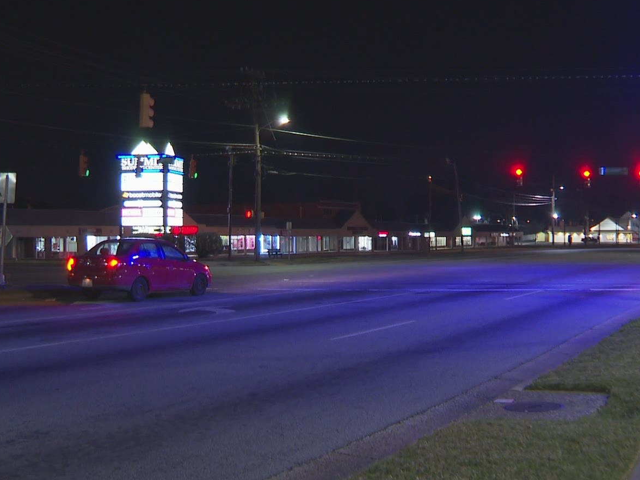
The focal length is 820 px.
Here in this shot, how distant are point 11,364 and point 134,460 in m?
5.34

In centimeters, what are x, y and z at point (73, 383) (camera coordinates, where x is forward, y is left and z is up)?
(992, 286, -168)

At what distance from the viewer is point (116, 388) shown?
9.59 meters

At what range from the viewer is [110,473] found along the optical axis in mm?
6248

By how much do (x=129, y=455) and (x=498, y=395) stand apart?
159 inches

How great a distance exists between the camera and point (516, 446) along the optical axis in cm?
615

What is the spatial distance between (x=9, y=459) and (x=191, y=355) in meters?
5.34

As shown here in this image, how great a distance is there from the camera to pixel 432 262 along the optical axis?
50.7 meters

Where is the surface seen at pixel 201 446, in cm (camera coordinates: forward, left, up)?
(699, 98, -173)

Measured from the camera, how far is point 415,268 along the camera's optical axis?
136 feet

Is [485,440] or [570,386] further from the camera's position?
[570,386]

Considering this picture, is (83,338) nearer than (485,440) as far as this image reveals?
No

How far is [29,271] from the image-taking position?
135ft

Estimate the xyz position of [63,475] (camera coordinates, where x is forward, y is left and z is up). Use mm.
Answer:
(6222, 1871, -1732)

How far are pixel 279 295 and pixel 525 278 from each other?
11.4 metres

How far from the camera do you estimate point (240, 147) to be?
54041 mm

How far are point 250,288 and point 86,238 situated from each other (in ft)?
157

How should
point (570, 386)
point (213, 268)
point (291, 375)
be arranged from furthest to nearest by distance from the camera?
point (213, 268) → point (291, 375) → point (570, 386)

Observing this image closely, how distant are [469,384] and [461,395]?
27.7 inches

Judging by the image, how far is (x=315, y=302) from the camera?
20888 mm

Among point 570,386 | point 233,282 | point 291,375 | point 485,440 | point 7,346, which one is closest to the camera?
point 485,440

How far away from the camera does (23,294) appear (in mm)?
23364

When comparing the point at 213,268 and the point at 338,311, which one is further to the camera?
the point at 213,268
